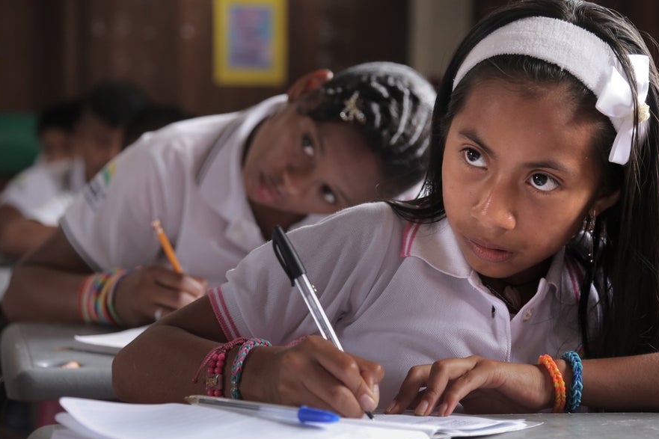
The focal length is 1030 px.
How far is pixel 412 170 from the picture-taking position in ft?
5.26

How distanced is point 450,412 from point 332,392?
138 millimetres

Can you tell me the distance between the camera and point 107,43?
17.7ft

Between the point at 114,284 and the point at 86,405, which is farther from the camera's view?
the point at 114,284

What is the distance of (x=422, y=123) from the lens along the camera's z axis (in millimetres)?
1608

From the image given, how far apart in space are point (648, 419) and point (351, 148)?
73cm

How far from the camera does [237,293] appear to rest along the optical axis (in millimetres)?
1131

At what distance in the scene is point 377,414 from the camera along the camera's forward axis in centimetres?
93

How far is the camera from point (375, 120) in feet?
5.19

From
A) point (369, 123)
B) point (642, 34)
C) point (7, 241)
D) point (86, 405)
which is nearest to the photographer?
point (86, 405)

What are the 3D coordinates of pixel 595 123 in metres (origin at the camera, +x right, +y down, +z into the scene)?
(0.29, -0.10, 1.11)

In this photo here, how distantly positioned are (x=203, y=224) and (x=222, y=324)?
739 millimetres

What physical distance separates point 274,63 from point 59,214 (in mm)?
2508

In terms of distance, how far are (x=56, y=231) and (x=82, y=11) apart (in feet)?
12.3

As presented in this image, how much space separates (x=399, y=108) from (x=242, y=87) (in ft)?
13.3

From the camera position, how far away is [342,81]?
5.45ft

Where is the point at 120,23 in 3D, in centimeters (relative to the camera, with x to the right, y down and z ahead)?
(-109, -103, 539)

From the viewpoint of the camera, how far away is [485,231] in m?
1.10

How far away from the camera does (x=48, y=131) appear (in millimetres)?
4508

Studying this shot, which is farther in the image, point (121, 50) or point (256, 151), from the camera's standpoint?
point (121, 50)

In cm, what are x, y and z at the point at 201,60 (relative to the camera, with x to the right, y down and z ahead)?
(-68, -85, 549)

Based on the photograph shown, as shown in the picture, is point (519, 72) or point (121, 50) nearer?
point (519, 72)

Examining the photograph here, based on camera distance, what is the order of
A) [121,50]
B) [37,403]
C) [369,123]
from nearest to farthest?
1. [369,123]
2. [37,403]
3. [121,50]
